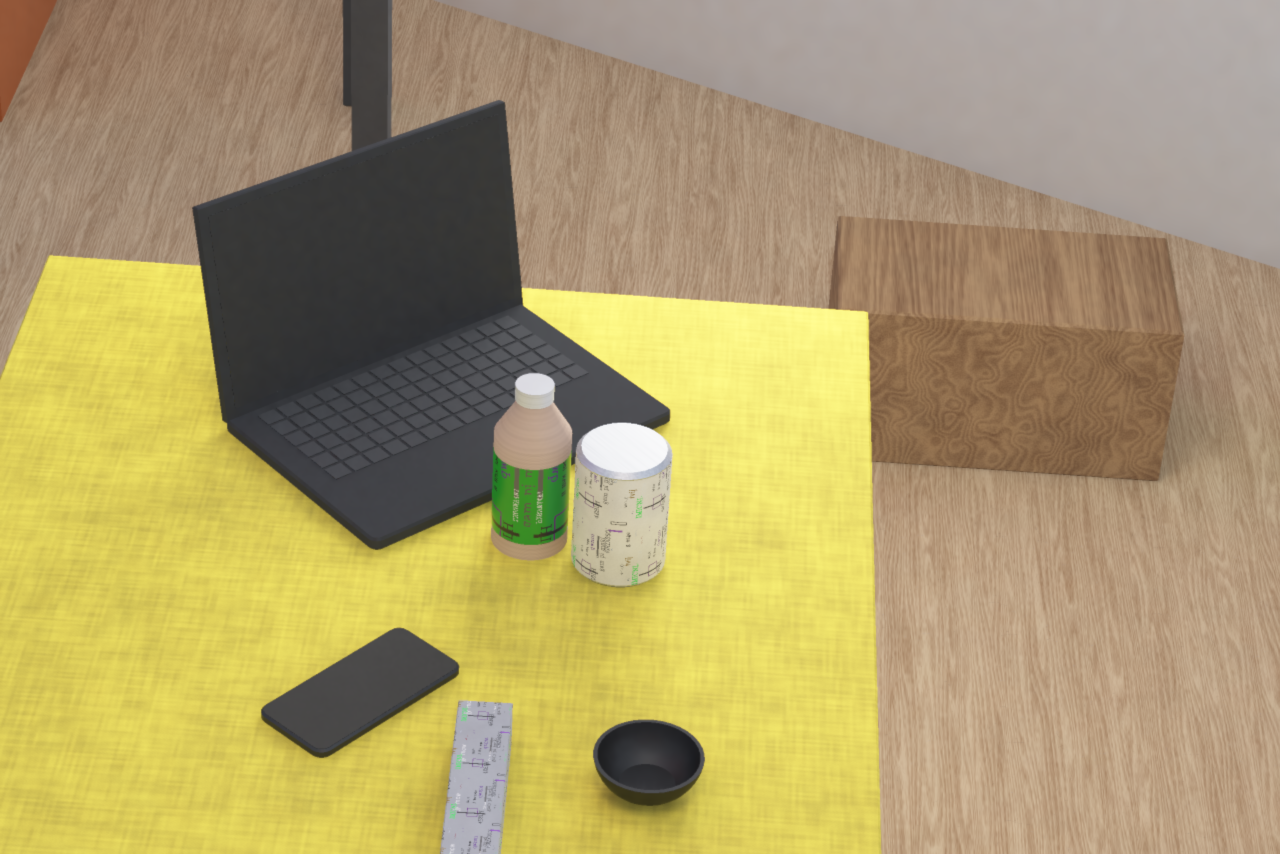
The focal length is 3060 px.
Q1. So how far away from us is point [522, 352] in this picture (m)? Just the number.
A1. 2.63

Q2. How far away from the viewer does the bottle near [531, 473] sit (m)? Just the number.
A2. 2.36

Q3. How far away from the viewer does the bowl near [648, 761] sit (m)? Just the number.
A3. 2.21

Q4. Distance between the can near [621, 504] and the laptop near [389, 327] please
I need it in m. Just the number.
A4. 0.36

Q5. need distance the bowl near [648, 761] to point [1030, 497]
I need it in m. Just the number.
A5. 1.93

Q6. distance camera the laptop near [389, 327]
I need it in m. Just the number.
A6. 2.60

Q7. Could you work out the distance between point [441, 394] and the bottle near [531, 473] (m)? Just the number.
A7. 0.23

